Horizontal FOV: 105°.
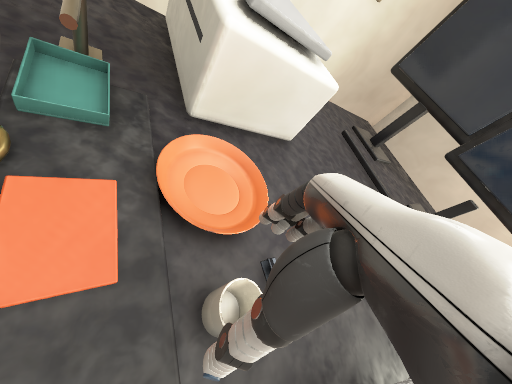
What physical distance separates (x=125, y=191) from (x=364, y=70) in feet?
8.595

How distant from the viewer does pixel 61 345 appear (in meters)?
0.241

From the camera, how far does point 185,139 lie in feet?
1.605

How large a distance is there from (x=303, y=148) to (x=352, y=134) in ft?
2.612

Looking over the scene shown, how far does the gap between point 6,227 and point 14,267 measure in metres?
0.057

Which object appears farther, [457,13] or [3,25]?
[457,13]

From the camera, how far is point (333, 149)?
1.117m

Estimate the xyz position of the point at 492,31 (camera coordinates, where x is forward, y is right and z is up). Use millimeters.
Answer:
(1039, 1243, 844)

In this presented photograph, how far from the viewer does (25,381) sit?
21.5 cm

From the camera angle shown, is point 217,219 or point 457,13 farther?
point 457,13

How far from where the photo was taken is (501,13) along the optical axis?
101.7cm

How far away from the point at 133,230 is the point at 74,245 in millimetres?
78

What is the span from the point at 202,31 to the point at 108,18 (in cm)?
40.5

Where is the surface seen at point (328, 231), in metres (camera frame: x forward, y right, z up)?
(0.104, 0.038, -0.021)

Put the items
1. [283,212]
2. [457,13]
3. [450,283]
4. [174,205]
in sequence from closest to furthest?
1. [450,283]
2. [283,212]
3. [174,205]
4. [457,13]

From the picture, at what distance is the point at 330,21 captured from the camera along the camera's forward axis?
159.5 cm

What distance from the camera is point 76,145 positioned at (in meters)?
0.370

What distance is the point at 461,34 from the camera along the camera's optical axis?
44.50 inches

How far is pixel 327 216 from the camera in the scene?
0.120 metres

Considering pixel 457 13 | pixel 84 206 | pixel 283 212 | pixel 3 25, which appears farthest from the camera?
pixel 457 13

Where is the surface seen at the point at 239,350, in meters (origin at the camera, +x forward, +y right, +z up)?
(0.131, -0.011, -0.105)

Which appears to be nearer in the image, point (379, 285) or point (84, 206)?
point (379, 285)

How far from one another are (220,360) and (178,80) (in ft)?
2.521
